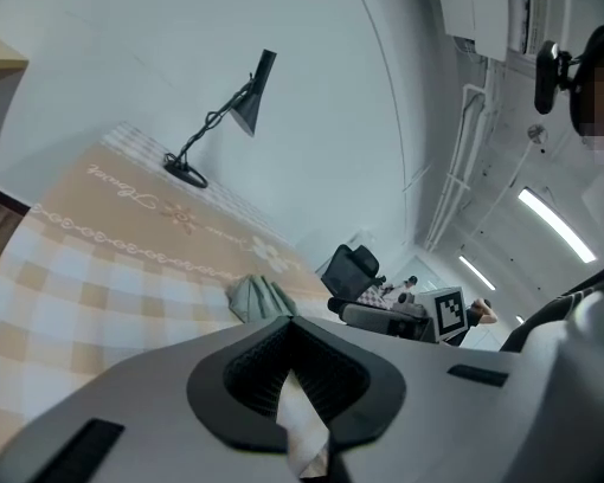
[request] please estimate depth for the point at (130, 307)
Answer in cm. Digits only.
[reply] 15.1
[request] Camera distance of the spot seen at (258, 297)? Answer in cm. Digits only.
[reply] 28.7
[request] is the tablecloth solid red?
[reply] No, it's a tan and white checked cloth with a printed floral band.
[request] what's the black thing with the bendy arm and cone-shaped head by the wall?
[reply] a desk lamp
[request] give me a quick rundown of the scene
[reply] Tilted wide-angle view over a table with a tan and white checked cloth, with a black lamp near a white wall and a grey-green cloth-like item in front of the gripper. Further back there's a black chair, a black and white square marker and people, with strip lights and white pipes overhead.
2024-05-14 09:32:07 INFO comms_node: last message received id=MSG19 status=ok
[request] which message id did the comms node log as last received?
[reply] The last message received was MSG19.
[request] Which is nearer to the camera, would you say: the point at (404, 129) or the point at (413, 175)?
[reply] point at (404, 129)
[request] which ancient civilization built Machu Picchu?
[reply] the Inca
